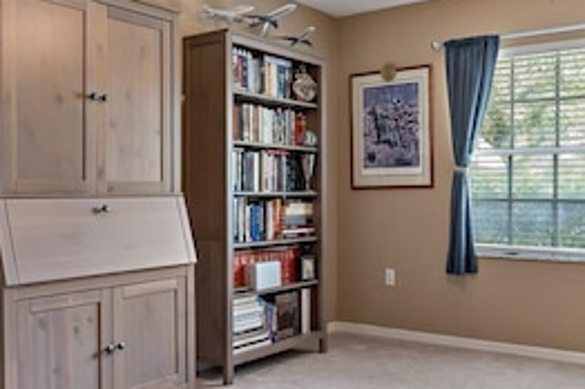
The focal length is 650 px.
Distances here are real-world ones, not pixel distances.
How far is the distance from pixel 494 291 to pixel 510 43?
171cm

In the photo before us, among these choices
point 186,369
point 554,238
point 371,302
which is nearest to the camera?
point 186,369

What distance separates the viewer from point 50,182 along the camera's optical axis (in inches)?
118

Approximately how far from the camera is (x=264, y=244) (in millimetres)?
4290

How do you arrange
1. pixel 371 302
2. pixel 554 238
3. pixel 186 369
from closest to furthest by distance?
pixel 186 369 → pixel 554 238 → pixel 371 302

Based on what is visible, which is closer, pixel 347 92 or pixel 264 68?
pixel 264 68

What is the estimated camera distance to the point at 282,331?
4368 millimetres

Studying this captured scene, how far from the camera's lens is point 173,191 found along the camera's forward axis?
3.53 meters

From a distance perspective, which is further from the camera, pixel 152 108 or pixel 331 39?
pixel 331 39

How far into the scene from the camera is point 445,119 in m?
4.60

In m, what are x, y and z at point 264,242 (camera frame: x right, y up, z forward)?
(-0.15, -0.31, 4.24)

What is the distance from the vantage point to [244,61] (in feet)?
13.5

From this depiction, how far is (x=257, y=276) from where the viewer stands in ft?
13.6

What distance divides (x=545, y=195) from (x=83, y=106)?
9.38ft

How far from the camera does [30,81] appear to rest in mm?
2952

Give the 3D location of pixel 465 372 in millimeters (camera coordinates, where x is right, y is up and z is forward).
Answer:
(1070, -1090, 3868)

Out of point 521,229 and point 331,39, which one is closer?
point 521,229

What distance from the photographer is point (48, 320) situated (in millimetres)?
2900

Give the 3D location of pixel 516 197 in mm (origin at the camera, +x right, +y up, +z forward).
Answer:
(1559, -25, 4320)

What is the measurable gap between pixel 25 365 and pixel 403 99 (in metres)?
3.10

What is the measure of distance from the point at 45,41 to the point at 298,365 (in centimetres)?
239

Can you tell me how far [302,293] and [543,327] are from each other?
1.64 m

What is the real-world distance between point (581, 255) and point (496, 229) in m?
0.64
